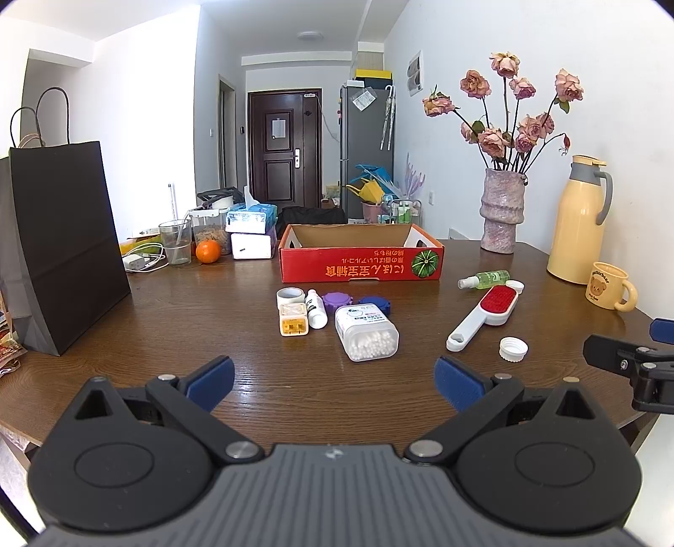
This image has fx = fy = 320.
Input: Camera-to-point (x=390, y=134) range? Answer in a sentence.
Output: Point (x=390, y=134) lies at roughly 9.9 ft from the camera.
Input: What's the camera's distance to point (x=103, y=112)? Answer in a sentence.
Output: The image puts point (x=103, y=112) at a depth of 7.3 ft.
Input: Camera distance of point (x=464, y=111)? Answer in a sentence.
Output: Point (x=464, y=111) sits 4.7 ft from the camera.
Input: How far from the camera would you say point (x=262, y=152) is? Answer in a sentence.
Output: The camera sees point (x=262, y=152) at a depth of 14.8 ft.
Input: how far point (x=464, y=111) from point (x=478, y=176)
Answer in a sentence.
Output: Point (x=464, y=111) and point (x=478, y=176) sit about 1.3 ft from each other.
